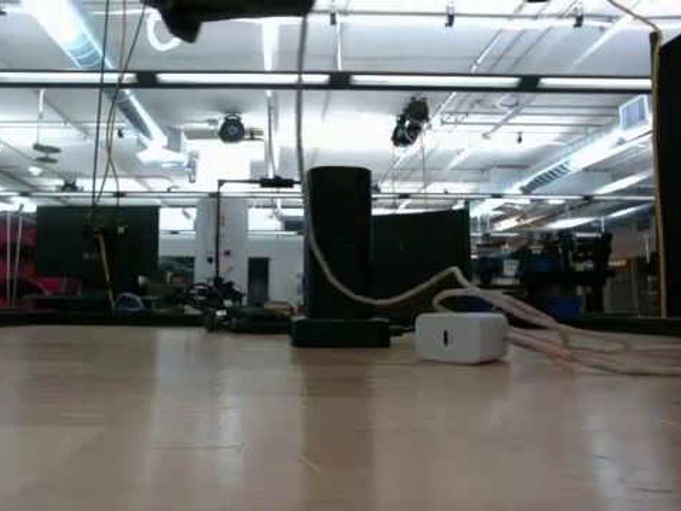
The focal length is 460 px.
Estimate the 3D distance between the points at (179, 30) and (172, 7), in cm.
1.7
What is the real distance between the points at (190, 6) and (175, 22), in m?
0.050
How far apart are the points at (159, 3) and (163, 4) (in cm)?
0.3
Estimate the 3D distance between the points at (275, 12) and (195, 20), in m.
0.056
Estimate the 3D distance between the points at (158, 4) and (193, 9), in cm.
5.8
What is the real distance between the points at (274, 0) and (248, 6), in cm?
1.5
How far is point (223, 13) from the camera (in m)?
0.282
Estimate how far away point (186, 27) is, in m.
0.329
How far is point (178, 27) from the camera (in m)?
0.325
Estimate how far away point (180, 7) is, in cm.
35.1
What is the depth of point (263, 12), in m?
0.278
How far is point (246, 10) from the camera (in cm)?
27.8
